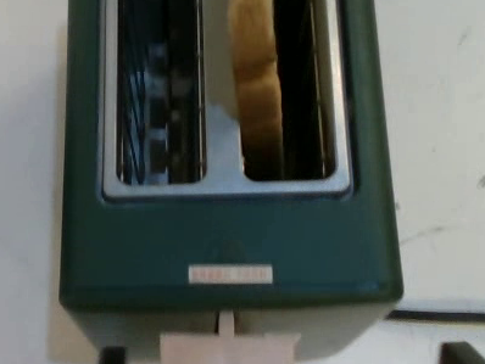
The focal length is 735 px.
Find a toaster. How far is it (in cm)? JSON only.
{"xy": [230, 240], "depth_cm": 26.6}
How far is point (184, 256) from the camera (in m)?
0.266
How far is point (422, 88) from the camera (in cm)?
44.9
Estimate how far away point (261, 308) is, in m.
0.266
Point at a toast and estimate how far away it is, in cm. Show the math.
Position in the image: (258, 64)
Endpoints: (232, 64), (277, 62)
Span in pixels = sqrt((277 - 232)^2 + (64 - 62)^2) = 45 px
Real span ≈ 1.6 cm
Distance = focal length * real span / span in pixels = 735 * 1.6 / 45 = 26.1 cm
